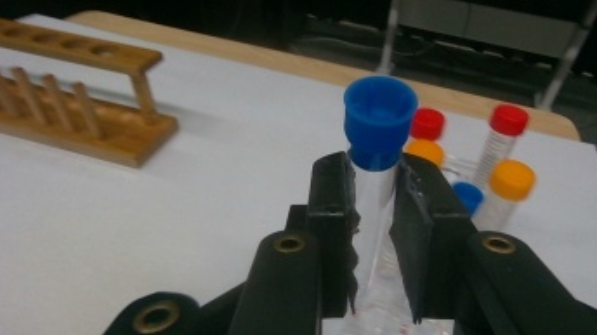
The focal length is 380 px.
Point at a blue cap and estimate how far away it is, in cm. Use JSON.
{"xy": [379, 98], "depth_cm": 7.4}
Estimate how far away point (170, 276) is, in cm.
26.3
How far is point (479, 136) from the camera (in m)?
0.425
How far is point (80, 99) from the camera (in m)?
0.315
